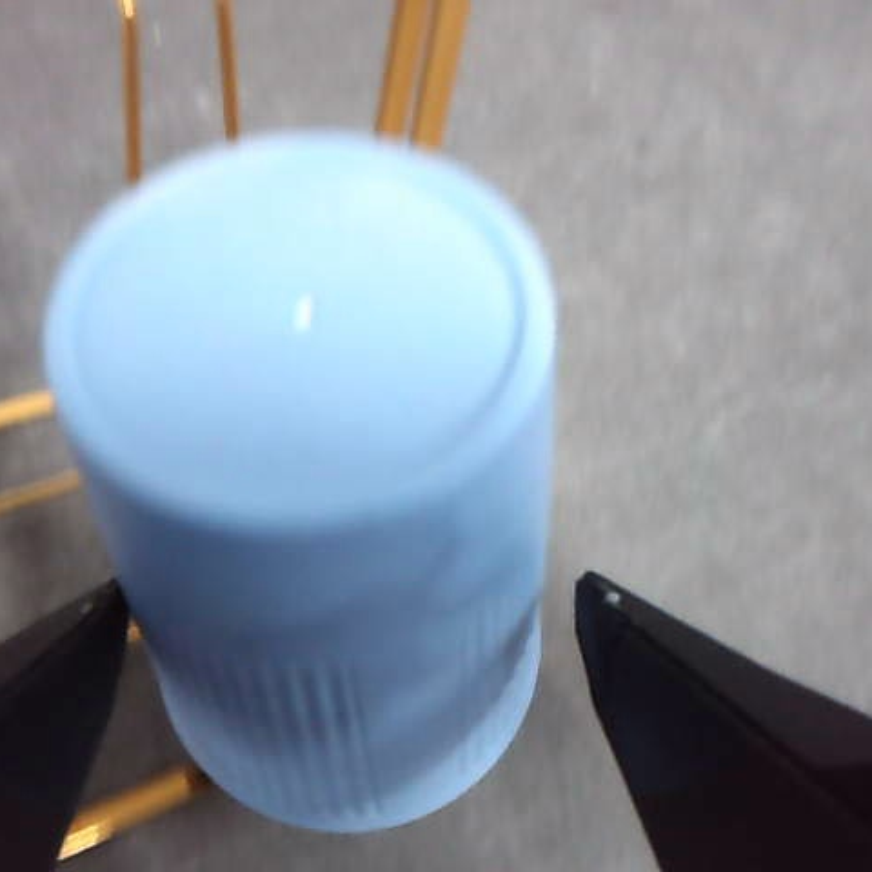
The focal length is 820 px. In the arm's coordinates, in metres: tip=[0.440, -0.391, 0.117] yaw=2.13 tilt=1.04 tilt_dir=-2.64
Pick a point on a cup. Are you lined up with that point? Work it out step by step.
Cup: pixel (304, 456)
Spot straight below the gripper: (352, 604)
Gap right in the image ≈ -0.011 m
Gap up in the image ≈ -0.011 m (measured in the arm's xy plane; from this camera angle, the point appears above the landing spot)
Image right, in the arm's axes = (cos(yaw), sin(yaw)) = (cos(2.13), sin(2.13)) = (-0.531, 0.848)
Image up, in the arm's axes = (-sin(yaw), cos(yaw)) = (-0.848, -0.531)
Move = gap right · image right + gap up · image up = -0.011 · (-0.531, 0.848) + (-0.011) · (-0.848, -0.531) = (0.015, -0.003) m
Goal = tip + move = (0.440, -0.391) + (0.015, -0.003) = (0.455, -0.394) m
Length of the move = √(0.015² + (-0.003)²) = 0.015 m
Lined up (within 0.02 m)? 0.015 < 0.02, so yes
